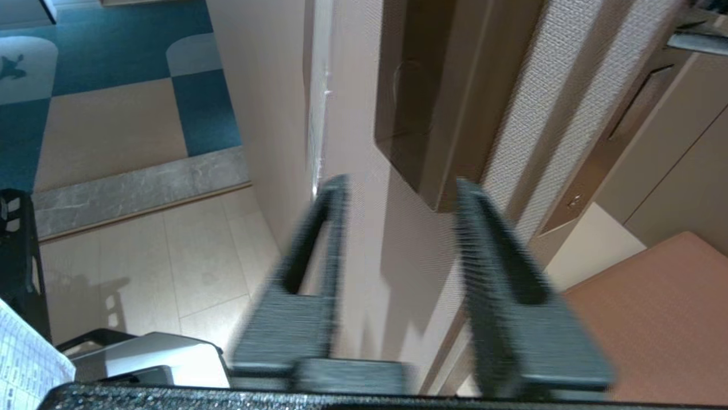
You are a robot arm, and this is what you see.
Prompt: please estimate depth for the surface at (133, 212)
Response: approx. 51 in

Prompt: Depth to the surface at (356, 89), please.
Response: approx. 11 in

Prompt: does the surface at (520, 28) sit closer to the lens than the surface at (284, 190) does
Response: yep

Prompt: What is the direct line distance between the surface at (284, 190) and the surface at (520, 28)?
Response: approx. 24 in

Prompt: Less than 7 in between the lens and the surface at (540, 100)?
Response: yep

